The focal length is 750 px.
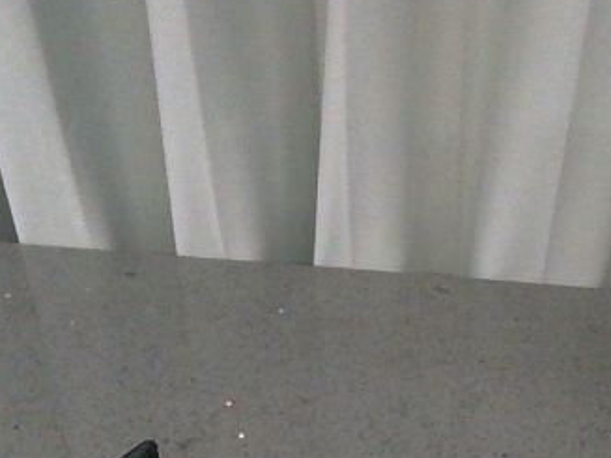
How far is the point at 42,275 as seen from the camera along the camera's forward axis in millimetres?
732

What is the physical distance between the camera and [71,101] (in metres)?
0.681

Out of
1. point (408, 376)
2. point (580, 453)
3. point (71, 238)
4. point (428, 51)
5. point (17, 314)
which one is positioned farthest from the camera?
point (71, 238)

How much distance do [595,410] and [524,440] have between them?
0.215ft

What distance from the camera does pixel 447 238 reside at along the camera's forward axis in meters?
0.696

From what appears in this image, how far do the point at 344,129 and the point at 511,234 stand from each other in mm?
176

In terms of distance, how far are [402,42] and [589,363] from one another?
0.289m

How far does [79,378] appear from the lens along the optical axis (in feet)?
1.872

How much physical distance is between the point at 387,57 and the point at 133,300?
0.305 m

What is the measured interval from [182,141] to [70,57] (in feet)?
0.370

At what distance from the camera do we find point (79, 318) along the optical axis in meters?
0.653

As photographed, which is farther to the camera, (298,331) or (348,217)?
(348,217)

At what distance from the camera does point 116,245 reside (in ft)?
2.552

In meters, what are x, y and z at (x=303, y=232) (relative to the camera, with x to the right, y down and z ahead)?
(-0.001, 0.005, 0.736)

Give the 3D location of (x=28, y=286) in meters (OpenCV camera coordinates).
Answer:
(-0.250, 0.055, 0.713)

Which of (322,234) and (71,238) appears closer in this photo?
(322,234)

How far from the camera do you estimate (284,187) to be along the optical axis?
71.4 centimetres

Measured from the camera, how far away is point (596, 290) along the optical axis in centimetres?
65.9

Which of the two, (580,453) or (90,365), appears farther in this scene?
(90,365)

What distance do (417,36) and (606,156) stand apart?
0.184 m

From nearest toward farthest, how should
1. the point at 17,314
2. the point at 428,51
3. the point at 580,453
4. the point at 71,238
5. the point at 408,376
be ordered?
1. the point at 580,453
2. the point at 408,376
3. the point at 428,51
4. the point at 17,314
5. the point at 71,238

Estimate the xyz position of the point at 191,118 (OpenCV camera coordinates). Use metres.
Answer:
(-0.092, -0.089, 0.647)

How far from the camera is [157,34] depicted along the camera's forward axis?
61.8cm
